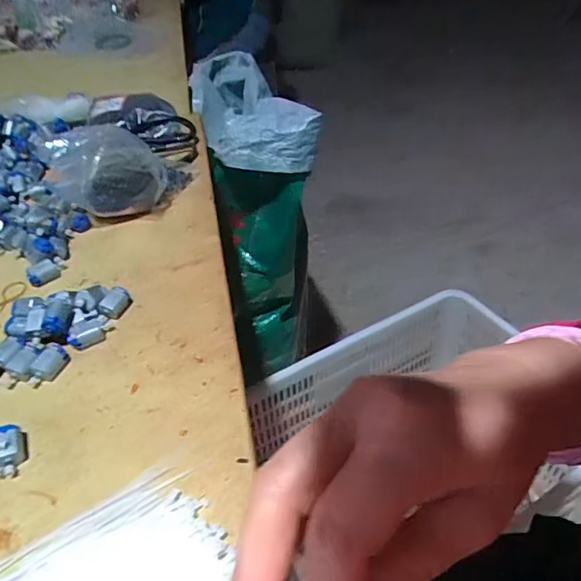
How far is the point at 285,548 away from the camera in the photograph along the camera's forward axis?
15.8cm

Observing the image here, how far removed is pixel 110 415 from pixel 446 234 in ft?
4.657

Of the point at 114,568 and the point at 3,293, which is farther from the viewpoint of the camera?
the point at 3,293

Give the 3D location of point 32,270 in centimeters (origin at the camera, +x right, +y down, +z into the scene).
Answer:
(-24.8, -1.9, 48.0)

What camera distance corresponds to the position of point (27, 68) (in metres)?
1.154

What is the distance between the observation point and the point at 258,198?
757 mm

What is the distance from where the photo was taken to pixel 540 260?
69.11 inches

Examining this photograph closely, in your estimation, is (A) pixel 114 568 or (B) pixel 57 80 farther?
(B) pixel 57 80

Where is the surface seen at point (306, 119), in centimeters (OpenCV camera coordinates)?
(2.1, -22.7, 66.3)

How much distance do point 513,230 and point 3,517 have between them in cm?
171.9

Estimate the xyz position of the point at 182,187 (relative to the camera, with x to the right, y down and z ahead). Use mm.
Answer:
(-127, -122, 587)

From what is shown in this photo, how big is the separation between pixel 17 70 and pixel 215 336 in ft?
3.598

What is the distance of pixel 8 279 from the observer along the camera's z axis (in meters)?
0.499

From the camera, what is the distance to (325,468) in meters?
0.166

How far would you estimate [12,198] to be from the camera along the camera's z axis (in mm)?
572

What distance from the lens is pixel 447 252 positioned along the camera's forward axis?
5.349 feet

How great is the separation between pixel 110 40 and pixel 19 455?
3.330ft

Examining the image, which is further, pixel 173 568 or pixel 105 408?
pixel 105 408

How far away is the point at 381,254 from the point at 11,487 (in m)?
1.378

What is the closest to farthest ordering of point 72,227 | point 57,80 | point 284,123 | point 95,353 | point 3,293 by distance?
point 95,353 < point 3,293 < point 72,227 < point 284,123 < point 57,80

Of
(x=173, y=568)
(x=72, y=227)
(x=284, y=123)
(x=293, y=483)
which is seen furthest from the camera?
(x=284, y=123)

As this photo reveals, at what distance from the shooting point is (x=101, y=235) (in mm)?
532

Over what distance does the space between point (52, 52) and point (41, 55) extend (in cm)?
3.1
